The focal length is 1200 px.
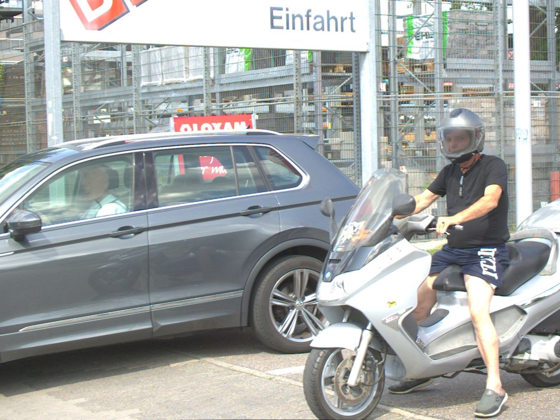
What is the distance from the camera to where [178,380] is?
7.84 m

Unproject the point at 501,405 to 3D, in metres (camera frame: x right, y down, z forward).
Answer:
(1.18, 1.04, 6.42)

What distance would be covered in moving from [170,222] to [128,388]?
1.14 m

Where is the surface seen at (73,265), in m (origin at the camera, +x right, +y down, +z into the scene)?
(-1.34, 0.36, 7.78)

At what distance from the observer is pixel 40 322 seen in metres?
7.75

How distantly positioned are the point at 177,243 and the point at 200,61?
12443 millimetres

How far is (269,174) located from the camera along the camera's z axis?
8815mm

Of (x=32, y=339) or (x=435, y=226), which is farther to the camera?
(x=32, y=339)

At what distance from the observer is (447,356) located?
21.4 ft

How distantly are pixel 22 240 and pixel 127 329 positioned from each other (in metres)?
0.92

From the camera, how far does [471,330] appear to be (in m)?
6.70

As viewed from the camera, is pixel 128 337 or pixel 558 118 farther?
pixel 558 118

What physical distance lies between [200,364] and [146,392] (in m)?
0.74

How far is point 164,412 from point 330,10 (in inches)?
315

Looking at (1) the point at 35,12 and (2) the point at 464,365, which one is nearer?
(2) the point at 464,365

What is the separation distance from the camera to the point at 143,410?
713 cm

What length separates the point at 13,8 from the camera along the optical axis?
29.5 meters

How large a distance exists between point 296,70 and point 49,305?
9.90 metres

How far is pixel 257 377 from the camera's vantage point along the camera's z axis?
7701mm

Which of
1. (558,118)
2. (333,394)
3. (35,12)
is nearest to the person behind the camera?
(333,394)

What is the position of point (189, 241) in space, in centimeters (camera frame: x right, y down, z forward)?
(-61, 21, 809)

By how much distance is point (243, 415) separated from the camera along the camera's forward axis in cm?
682

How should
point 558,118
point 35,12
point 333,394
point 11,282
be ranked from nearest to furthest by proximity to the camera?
point 333,394
point 11,282
point 558,118
point 35,12
